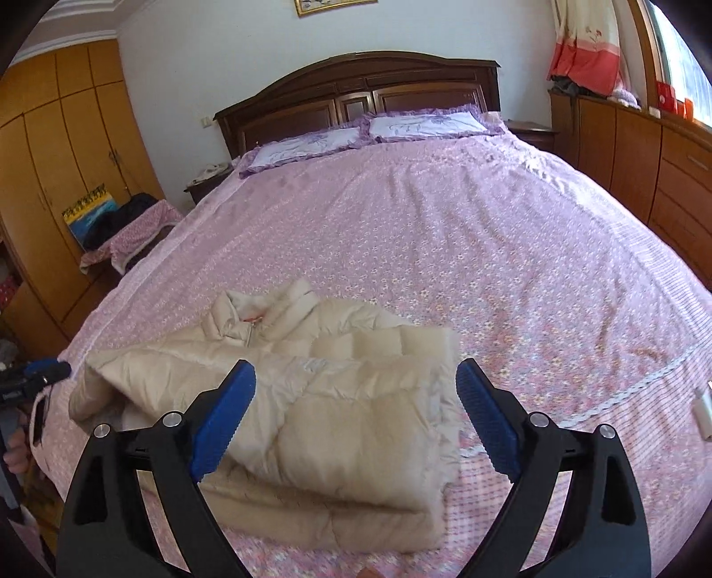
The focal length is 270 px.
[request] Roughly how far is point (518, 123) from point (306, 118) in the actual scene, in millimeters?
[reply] Around 1592 mm.
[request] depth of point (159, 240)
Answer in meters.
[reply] About 1.542 m.
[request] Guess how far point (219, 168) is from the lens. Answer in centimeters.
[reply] Its depth is about 185.5 cm.
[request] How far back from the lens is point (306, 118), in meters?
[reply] Roughly 1.672 m from the viewpoint.
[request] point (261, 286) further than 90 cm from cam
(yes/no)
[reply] no
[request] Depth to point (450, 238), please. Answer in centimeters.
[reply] Close to 47.0 cm.
